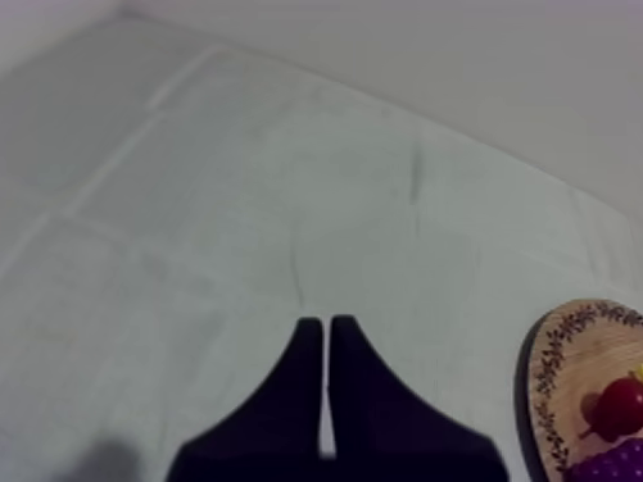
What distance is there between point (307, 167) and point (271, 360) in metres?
0.236

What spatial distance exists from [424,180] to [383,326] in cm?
22.2

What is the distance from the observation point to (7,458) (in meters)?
0.226

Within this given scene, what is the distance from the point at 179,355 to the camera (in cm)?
31.3

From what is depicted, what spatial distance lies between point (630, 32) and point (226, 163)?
53.1 cm

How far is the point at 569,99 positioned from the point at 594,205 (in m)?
0.160

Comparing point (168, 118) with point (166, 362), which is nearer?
point (166, 362)

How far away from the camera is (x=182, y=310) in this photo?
34.0 centimetres

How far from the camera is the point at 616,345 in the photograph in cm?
43.0

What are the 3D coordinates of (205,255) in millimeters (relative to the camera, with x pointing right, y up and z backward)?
(-90, -12, -383)

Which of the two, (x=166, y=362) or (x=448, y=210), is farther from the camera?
(x=448, y=210)

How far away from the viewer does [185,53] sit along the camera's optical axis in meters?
0.620

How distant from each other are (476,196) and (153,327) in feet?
1.273

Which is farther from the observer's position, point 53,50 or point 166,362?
point 53,50

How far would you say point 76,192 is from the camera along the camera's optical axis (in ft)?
1.295

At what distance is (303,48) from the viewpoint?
0.651 m

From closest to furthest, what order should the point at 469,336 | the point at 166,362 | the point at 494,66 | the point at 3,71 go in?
the point at 166,362
the point at 469,336
the point at 3,71
the point at 494,66

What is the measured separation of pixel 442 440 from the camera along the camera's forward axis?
6.4cm

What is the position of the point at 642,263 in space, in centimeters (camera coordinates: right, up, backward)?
(43.7, -3.0, -57.4)

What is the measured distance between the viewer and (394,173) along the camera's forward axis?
21.18 inches

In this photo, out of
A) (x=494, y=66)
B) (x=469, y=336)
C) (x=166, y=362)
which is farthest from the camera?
(x=494, y=66)

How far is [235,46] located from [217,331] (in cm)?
47.7

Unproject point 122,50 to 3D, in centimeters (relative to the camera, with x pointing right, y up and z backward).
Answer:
(-26.5, 25.5, -59.1)
